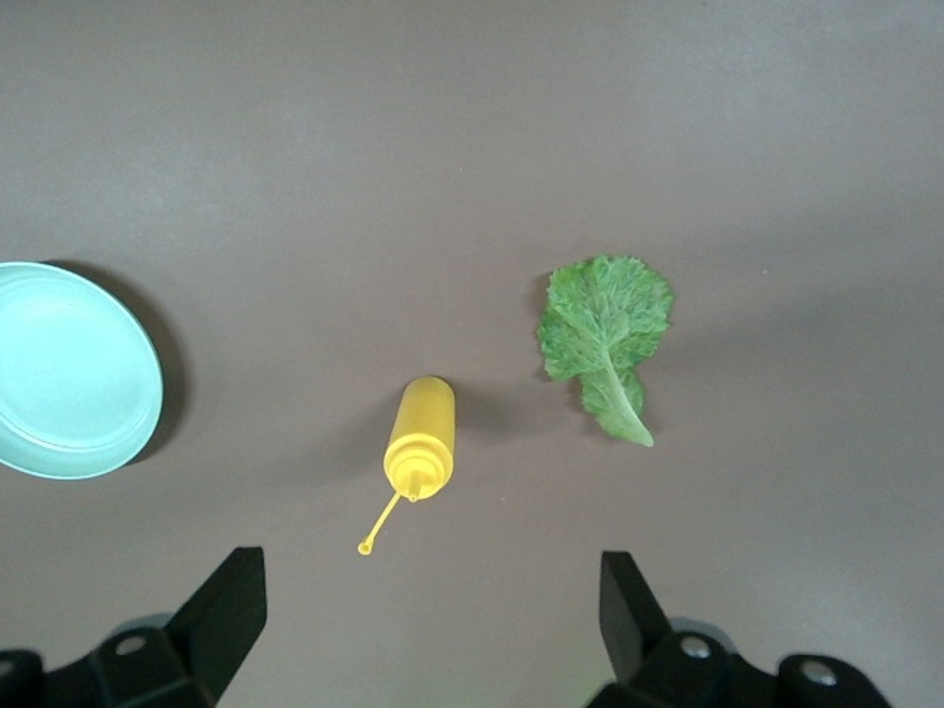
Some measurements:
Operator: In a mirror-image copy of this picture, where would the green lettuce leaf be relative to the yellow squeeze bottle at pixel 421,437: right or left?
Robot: Left.
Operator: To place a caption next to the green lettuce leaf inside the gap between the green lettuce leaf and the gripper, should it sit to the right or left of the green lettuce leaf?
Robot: Left.
